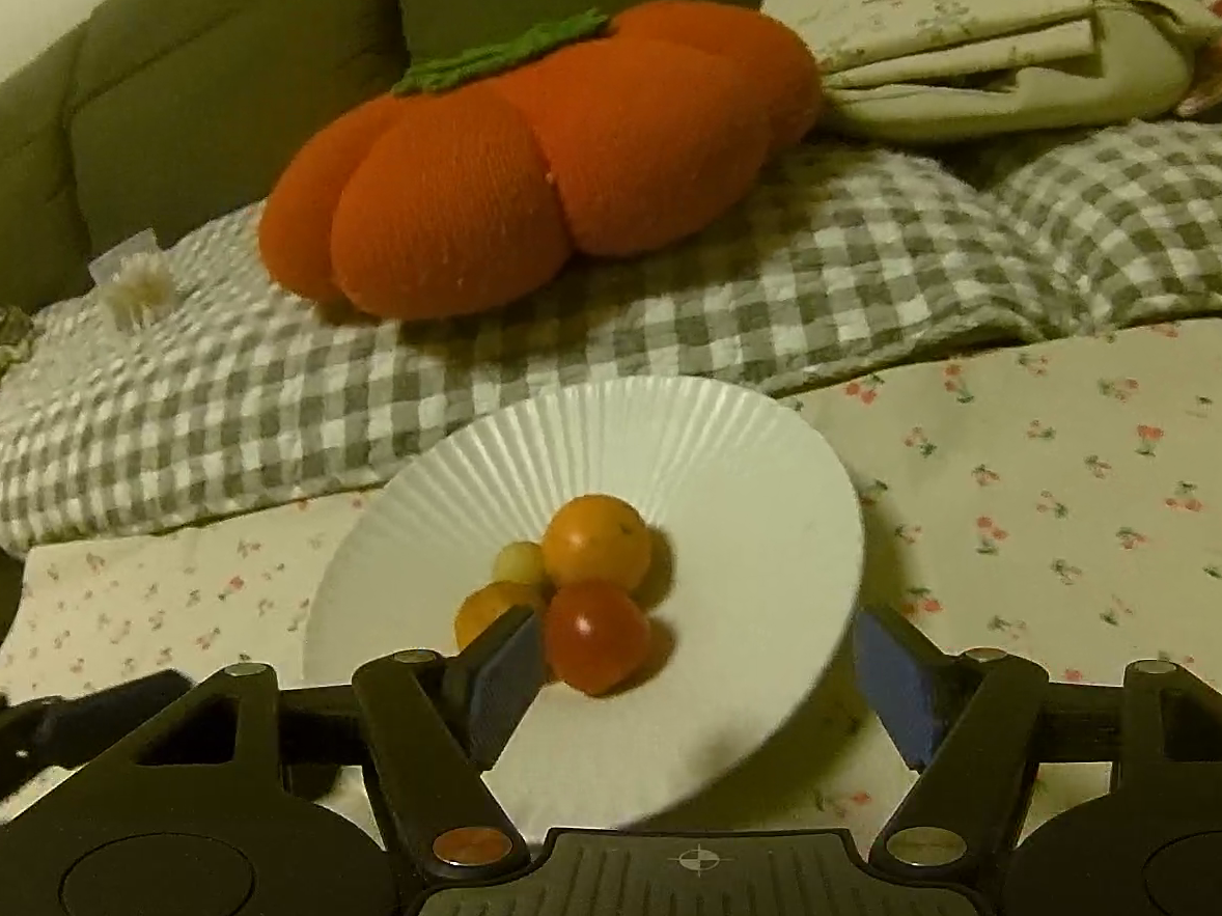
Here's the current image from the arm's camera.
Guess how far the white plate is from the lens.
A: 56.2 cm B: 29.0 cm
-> B
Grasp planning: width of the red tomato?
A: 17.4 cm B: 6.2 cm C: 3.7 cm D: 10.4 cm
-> C
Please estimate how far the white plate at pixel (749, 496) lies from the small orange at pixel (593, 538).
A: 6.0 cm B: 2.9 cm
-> A
